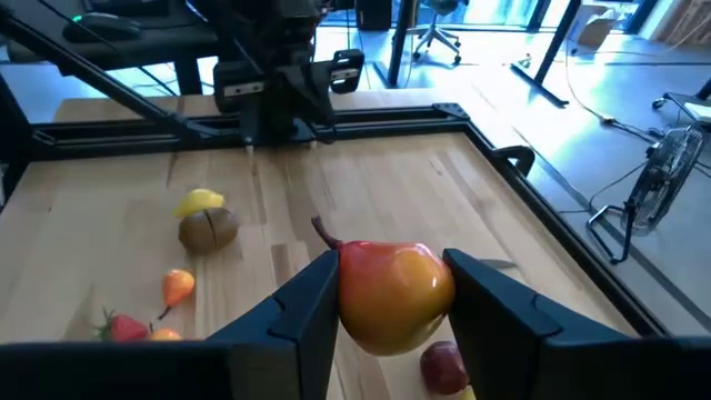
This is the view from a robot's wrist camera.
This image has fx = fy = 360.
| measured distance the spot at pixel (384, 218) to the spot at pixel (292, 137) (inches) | 8.6 |
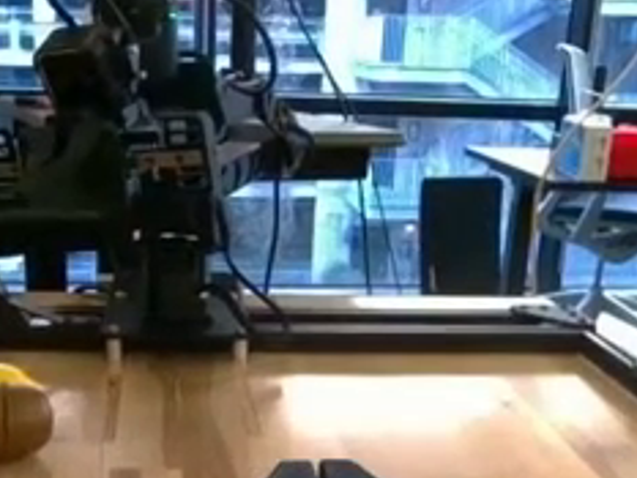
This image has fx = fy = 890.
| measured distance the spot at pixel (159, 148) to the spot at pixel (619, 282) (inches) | 146.1 |
